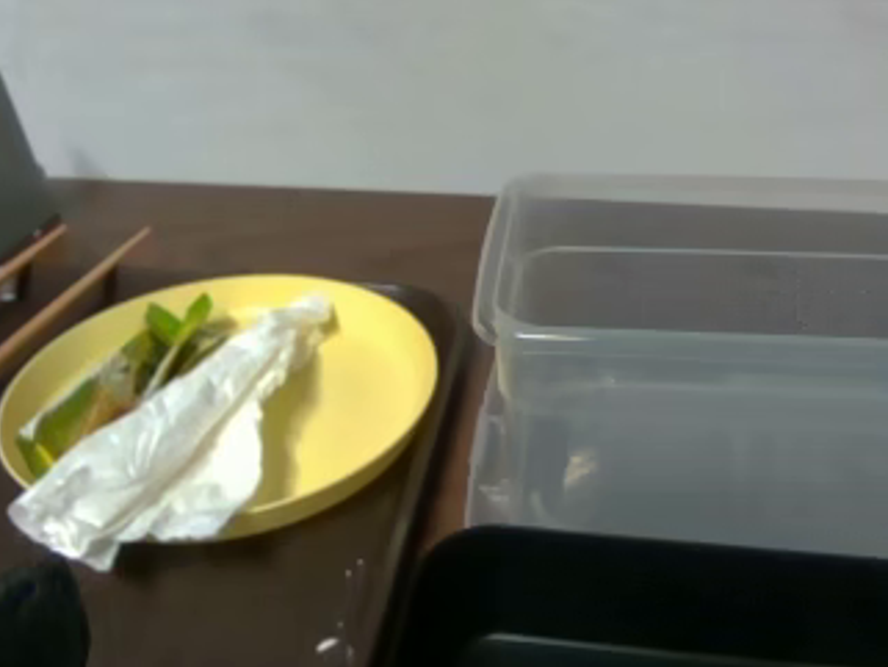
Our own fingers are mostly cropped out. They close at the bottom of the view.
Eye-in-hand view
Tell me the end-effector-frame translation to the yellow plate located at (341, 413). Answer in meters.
left by 0.078; down by 0.134; forward by 0.267

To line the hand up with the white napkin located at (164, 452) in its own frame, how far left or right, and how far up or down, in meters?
left by 0.131; down by 0.114

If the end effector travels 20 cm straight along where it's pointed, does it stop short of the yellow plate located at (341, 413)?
Yes

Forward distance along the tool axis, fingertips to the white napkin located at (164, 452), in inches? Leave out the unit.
8.1

